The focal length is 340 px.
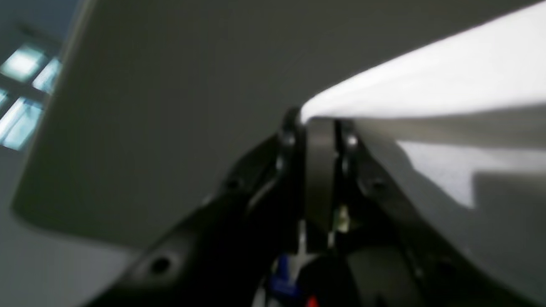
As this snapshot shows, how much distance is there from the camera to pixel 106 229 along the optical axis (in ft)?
1.944

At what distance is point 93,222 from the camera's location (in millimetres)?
583

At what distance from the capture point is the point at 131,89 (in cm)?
43.0

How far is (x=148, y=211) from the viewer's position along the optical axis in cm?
56.7

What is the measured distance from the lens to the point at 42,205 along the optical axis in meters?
0.554

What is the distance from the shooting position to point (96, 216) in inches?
22.52
